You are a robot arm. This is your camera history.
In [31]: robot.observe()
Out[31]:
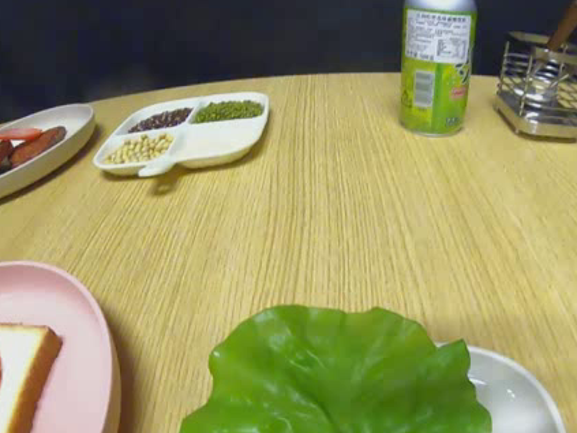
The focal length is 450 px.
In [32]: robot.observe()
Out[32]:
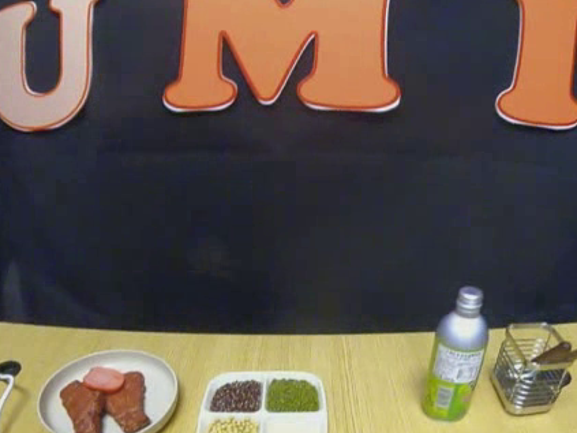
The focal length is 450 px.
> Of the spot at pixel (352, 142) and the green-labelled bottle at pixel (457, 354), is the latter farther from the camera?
Nope
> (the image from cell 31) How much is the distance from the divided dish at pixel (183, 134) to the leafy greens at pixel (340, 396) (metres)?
0.331
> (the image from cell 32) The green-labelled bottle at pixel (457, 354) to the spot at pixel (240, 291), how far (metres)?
0.443
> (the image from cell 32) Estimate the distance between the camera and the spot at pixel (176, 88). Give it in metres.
0.673
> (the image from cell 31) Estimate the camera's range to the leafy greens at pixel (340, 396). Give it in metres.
0.143
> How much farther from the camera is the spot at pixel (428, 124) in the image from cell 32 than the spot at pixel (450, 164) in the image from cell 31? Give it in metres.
0.303
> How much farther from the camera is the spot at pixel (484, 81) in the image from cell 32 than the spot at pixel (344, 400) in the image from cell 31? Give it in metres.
0.472
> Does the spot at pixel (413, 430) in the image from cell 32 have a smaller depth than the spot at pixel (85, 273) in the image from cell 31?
Nope
